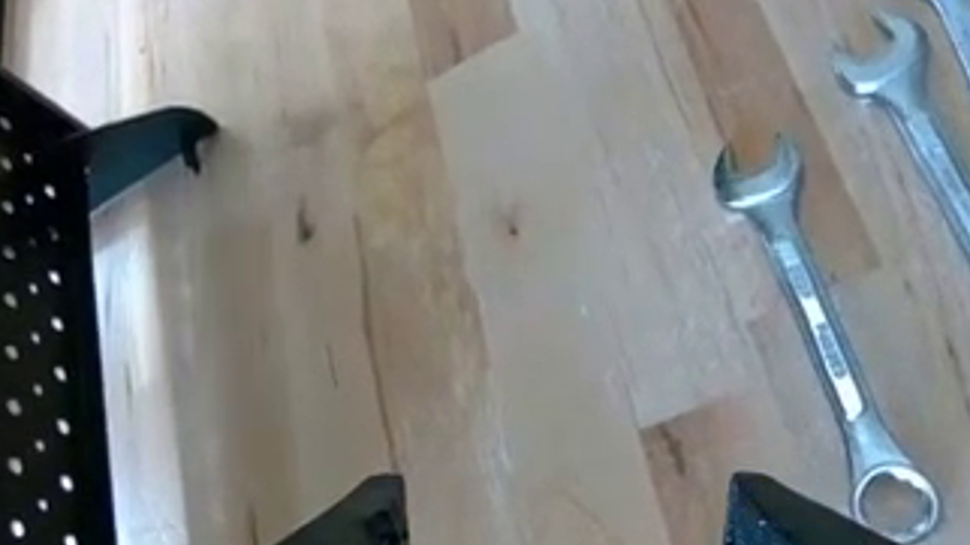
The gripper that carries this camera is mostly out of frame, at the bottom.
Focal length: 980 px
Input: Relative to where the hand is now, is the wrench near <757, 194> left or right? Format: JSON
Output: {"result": "right"}
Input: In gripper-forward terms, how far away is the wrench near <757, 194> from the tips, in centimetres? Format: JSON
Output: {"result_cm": 21.9}
